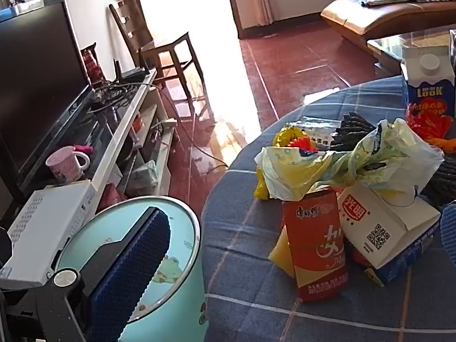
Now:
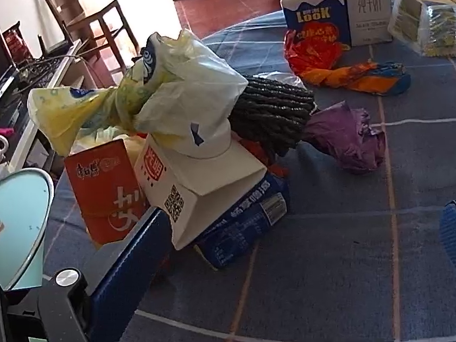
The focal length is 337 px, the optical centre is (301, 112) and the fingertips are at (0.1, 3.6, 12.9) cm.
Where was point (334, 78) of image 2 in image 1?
[449, 146]
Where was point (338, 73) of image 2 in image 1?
[452, 142]
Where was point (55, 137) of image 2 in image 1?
[294, 187]
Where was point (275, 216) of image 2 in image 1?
[424, 248]
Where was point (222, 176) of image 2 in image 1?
[415, 218]
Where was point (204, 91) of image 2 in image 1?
[423, 165]
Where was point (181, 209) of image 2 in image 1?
[385, 240]
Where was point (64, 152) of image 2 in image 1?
[299, 199]
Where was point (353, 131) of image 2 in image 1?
out of view
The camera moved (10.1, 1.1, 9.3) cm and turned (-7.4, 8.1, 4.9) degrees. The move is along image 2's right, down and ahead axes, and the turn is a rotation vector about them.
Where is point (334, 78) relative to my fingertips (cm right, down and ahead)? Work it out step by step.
Same point in image 1: (449, 146)
Lens distortion: too large to triangulate
Depth by eye ≈ 33.2 cm
Right of the camera = (x - centre x) * depth / focal length = (334 - 301) * 33.2 / 337 = 3.3 cm
Down from the camera = (y - centre y) * depth / focal length = (78 - 112) * 33.2 / 337 = -3.3 cm
From the fingertips = (right, down, depth) - fingertips = (3.3, -3.3, 33.2) - (0.1, 3.6, 12.9) = (3.2, -6.9, 20.3) cm
Between the fingers? no
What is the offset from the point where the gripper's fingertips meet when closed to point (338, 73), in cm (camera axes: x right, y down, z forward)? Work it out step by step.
Same point in image 1: (452, 142)
Lens distortion: too large to triangulate
Depth by eye ≈ 33.0 cm
Right of the camera = (x - centre x) * depth / focal length = (338 - 301) * 33.0 / 337 = 3.6 cm
Down from the camera = (y - centre y) * depth / focal length = (73 - 112) * 33.0 / 337 = -3.8 cm
From the fingertips = (right, down, depth) - fingertips = (3.6, -3.8, 33.0) - (0.1, 3.6, 12.9) = (3.5, -7.4, 20.1) cm
Between the fingers? no
